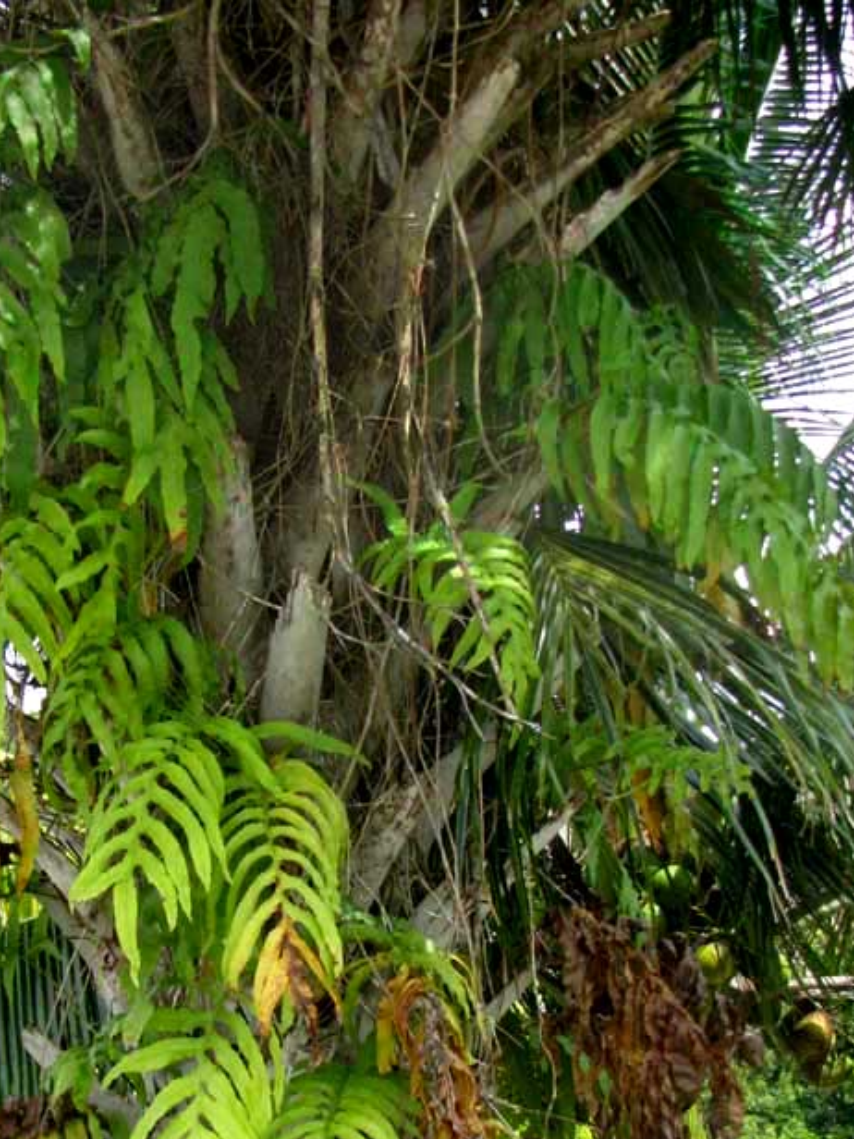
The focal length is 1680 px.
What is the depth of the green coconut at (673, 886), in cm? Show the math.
Edge pixels: (650, 886), (697, 886)
Actual size ≈ 14.4 cm
Size in the image = 697 - 650 = 47 px
Depth = focal length * actual size / size in the image = 1680 * 14.4 / 47 = 514.7 cm
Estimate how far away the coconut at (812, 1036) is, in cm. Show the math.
Edge pixels: (813, 1008), (813, 1072)
Actual size ≈ 22.0 cm
Size in the image = 1072 - 1008 = 64 px
Depth = focal length * actual size / size in the image = 1680 * 22.0 / 64 = 577.5 cm
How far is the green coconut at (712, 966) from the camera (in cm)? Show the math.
Edge pixels: (715, 941), (715, 986)
Actual size ≈ 13.8 cm
Size in the image = 986 - 941 = 45 px
Depth = focal length * actual size / size in the image = 1680 * 13.8 / 45 = 515.2 cm
